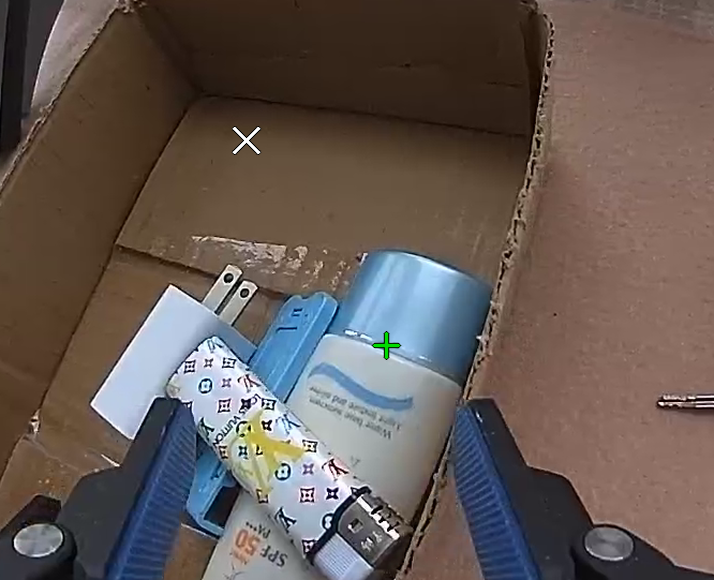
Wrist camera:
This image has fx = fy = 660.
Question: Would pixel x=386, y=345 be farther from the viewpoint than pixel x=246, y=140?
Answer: no

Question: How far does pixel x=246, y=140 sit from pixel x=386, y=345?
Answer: My estimate is 12.3 cm.

